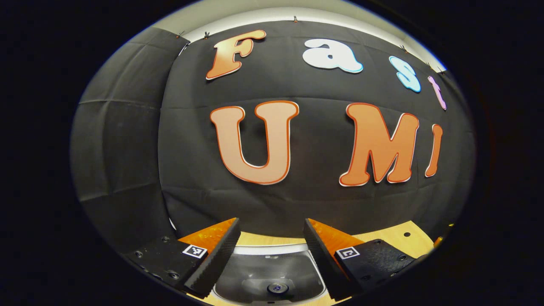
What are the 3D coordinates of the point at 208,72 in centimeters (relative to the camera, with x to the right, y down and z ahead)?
(-30.8, -45.4, 48.9)

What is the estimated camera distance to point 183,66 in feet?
1.58

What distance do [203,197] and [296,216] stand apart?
44.1 cm

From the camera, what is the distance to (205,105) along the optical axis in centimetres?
51.4

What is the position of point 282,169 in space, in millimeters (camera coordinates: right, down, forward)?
(38, 60, 490)

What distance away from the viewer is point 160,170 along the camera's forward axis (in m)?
0.51

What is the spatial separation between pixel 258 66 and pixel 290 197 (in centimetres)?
61.8

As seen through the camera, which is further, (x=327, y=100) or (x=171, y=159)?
(x=171, y=159)

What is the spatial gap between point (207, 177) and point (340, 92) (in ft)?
2.15

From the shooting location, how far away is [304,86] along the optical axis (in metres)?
0.41

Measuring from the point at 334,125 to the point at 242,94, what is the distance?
1.188ft

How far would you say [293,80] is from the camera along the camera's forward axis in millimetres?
420

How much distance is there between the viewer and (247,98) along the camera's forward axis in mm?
471

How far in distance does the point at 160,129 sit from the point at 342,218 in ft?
3.24

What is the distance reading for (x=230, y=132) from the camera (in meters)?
0.51

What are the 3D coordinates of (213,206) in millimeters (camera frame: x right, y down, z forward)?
(-280, 281, 571)

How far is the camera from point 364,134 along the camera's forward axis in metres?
0.39

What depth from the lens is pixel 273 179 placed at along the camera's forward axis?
0.51 meters

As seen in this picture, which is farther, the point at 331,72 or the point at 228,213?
the point at 228,213

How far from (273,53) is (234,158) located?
52.9 cm

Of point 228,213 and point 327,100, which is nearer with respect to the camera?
point 327,100
